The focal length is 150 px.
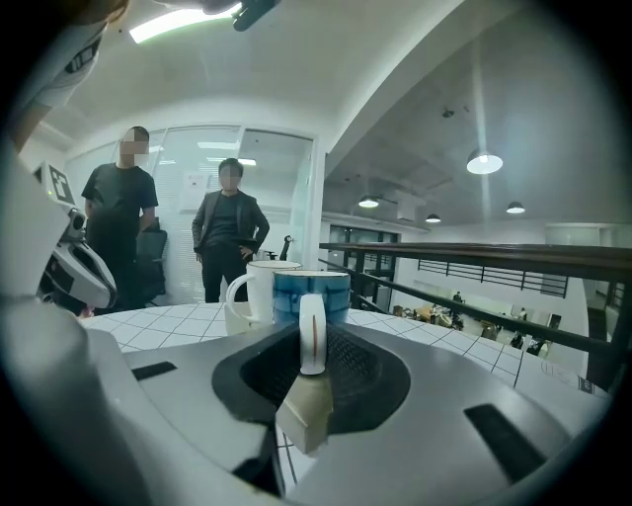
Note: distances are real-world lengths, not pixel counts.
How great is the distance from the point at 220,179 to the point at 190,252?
0.886 m

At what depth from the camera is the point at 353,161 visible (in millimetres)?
3322

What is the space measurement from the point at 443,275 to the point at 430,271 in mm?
595

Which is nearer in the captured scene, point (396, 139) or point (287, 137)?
point (287, 137)

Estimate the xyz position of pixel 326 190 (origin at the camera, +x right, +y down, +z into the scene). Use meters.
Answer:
(0.309, -1.909, 4.534)

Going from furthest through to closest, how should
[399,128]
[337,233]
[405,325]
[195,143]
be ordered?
[337,233] > [399,128] > [195,143] > [405,325]

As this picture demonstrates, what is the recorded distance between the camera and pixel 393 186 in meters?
4.043

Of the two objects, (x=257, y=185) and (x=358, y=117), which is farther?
(x=257, y=185)

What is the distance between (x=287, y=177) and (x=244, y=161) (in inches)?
21.89

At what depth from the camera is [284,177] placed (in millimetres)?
1706

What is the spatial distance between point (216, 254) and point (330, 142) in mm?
1824

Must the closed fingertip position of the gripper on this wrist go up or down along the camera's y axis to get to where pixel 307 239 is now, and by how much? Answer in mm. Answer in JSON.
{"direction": "up", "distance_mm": 176}

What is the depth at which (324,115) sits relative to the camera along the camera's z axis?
5.346ft

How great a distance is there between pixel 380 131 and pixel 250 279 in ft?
10.798

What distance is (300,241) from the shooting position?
182.6 centimetres

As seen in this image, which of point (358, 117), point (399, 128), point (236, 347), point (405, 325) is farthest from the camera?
point (399, 128)

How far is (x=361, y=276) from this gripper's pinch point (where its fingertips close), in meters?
1.028

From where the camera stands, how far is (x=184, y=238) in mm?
1302

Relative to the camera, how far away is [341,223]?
4914mm

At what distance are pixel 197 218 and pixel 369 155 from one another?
3.528m

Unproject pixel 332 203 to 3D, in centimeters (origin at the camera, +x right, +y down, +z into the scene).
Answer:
(51.4, -155.4, 475.2)

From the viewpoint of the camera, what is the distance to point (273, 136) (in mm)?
1542

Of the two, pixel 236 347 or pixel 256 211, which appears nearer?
pixel 236 347

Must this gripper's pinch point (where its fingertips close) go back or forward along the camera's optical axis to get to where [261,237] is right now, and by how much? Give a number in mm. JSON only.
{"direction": "forward", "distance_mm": 1109}

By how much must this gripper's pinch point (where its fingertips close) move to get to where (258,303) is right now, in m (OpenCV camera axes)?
(-0.065, 0.013, 0.065)

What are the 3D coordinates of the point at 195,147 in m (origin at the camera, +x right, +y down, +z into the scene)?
(-1.451, -1.227, 1.271)

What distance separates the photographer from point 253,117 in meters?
1.425
